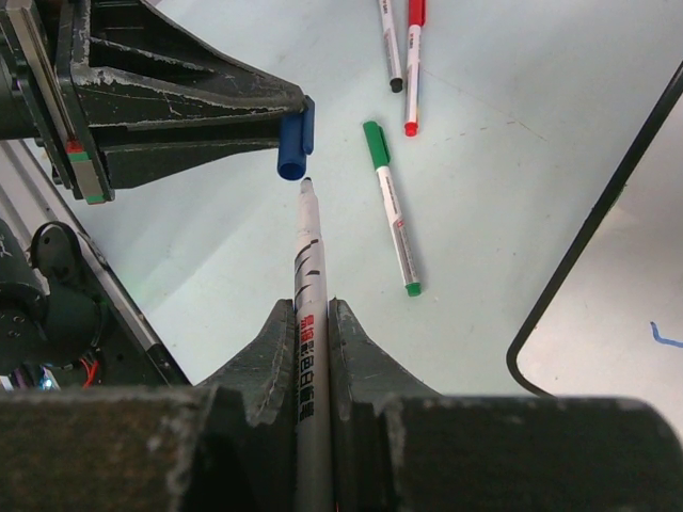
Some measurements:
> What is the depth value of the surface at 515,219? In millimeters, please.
323 mm
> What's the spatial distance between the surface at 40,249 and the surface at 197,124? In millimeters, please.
314 mm
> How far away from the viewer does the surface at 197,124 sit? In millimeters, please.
173 mm
